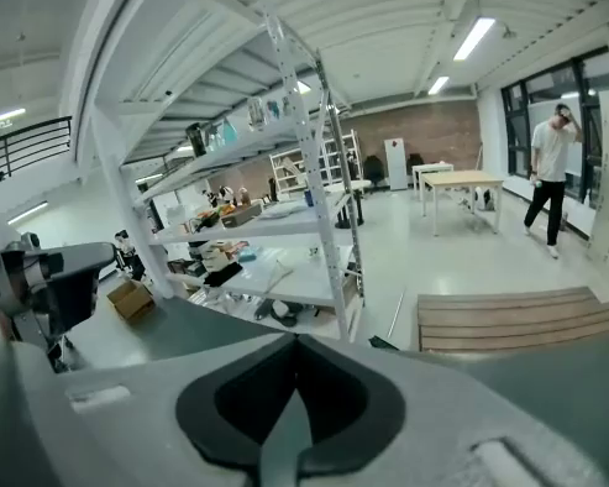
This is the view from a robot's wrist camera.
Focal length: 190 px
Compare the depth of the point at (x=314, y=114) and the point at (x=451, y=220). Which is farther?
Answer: the point at (x=314, y=114)
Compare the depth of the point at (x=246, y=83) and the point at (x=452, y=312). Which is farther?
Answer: the point at (x=452, y=312)
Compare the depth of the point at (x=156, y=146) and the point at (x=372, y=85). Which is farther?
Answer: the point at (x=372, y=85)
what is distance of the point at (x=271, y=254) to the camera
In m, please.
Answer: about 1.60 meters
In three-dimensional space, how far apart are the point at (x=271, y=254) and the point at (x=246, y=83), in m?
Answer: about 1.28 meters
